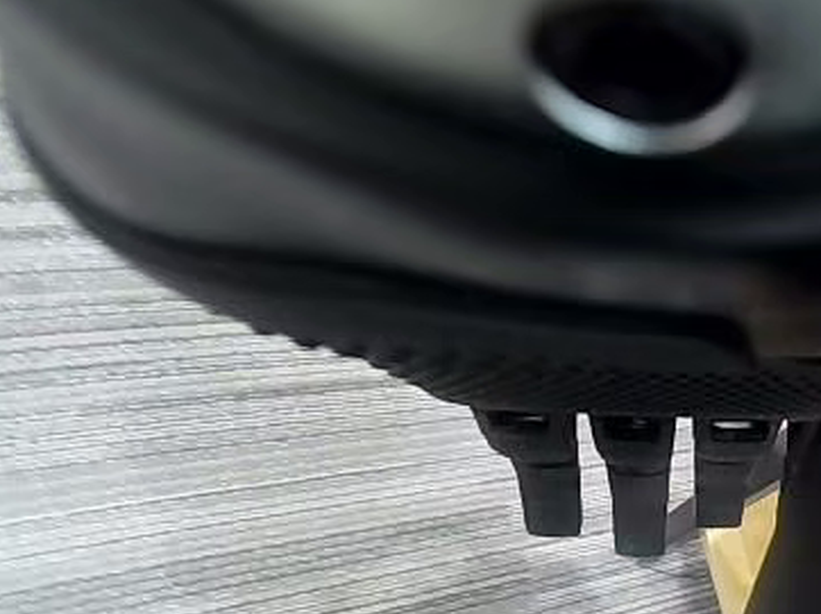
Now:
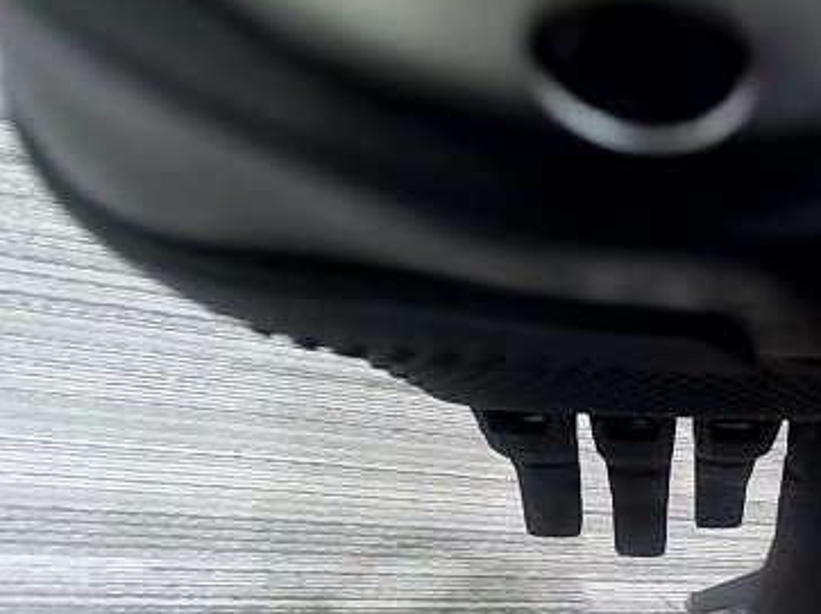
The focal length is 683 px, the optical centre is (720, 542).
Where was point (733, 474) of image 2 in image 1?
on the gripper
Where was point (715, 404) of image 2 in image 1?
on the gripper
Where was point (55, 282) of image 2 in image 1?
out of view
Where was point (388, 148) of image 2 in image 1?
on the gripper
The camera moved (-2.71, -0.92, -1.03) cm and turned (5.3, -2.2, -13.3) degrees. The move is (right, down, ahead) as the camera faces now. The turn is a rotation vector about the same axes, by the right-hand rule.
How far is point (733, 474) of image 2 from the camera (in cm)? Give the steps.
Same point in image 1: it moves with the camera, so can't triangulate
Depth by eye ≈ 14.6 cm
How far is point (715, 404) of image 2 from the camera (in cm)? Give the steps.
Same point in image 1: it moves with the camera, so can't triangulate
Depth by eye ≈ 8.1 cm
